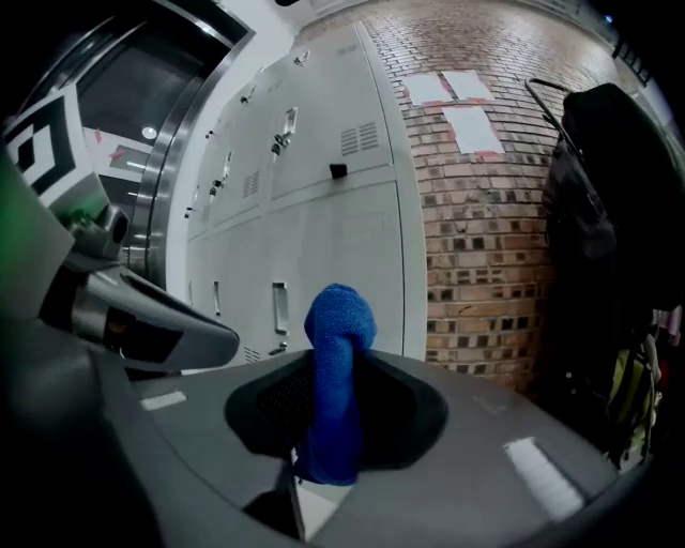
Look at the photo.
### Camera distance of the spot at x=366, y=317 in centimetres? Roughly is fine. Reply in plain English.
I'd say 9 centimeters.

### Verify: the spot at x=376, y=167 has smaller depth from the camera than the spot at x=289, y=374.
No

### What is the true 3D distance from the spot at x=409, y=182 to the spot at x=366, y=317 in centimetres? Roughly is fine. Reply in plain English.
That's roughly 21 centimeters.

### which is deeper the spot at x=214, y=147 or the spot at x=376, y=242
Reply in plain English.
That would be the spot at x=214, y=147.

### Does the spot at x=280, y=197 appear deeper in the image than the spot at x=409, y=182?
Yes

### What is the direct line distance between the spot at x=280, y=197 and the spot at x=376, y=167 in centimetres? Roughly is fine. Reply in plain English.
Around 20 centimeters.

